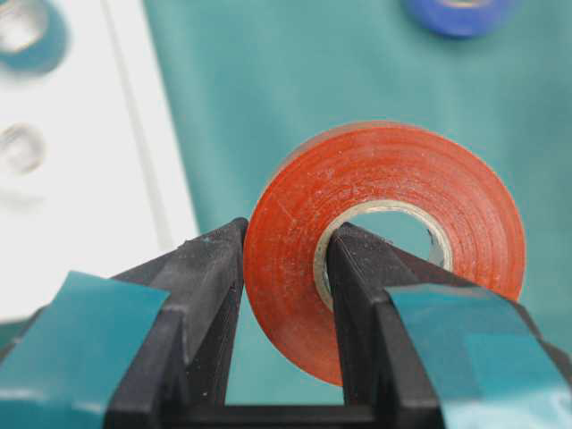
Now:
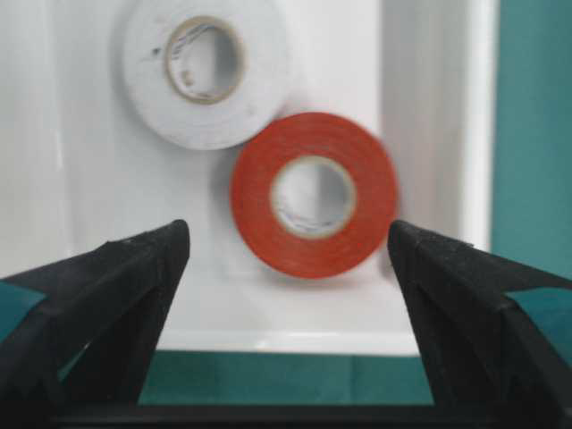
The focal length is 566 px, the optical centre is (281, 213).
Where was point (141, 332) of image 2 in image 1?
on the gripper
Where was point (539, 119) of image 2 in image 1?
[217, 157]
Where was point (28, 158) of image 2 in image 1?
out of view
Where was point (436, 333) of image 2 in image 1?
on the gripper
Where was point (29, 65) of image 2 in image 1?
out of view
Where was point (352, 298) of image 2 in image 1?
hidden
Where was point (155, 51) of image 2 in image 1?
out of view
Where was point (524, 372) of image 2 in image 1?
on the gripper
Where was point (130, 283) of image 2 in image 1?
on the gripper
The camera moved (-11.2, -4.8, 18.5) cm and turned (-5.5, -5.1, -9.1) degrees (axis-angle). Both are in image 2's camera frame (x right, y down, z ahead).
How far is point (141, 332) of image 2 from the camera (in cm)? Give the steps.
In image 1: it moves with the camera, so can't triangulate
Depth by eye ≈ 13.5 cm
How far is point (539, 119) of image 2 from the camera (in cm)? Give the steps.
In image 1: (217, 157)
Lens distortion: small
Corrected for the turn = (217, 157) rotated by (5.5, 5.1, 9.1) degrees = (281, 97)
Disparity in x = 281 - 539 = -258 px
Pixels from centre = 281 - 281 = 0 px
Depth = (focal length * move right - pixels from centre * move ahead) / disparity = (566 * (-11.2) - 0 * 18.5) / (-258) = (-6339.2 - 0) / (-258) = -6339.2 / (-258) = 24.6 cm
